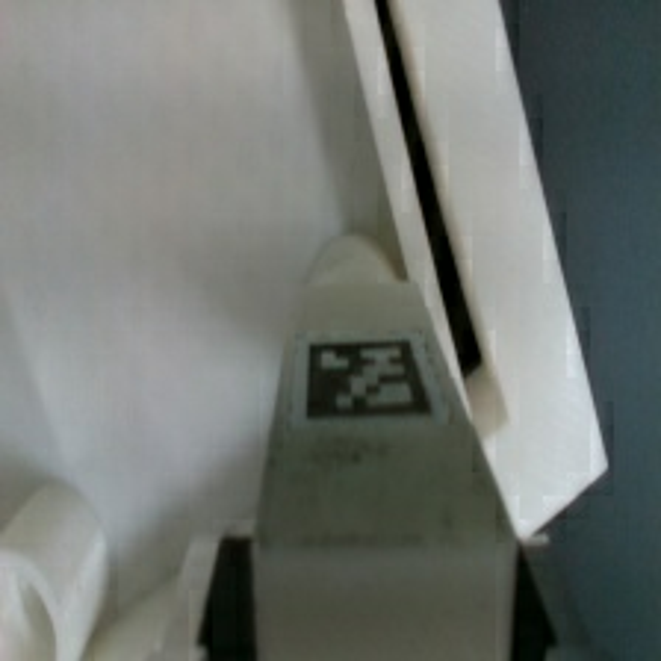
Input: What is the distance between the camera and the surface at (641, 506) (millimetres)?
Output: 154
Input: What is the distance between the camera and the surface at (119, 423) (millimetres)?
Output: 157
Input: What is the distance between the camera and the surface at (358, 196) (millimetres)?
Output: 143
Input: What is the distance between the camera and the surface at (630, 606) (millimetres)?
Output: 158
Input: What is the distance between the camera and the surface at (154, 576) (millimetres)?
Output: 162
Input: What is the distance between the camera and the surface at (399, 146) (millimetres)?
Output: 115
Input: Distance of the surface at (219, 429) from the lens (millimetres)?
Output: 155
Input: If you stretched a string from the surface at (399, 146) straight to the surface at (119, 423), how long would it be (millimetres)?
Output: 107
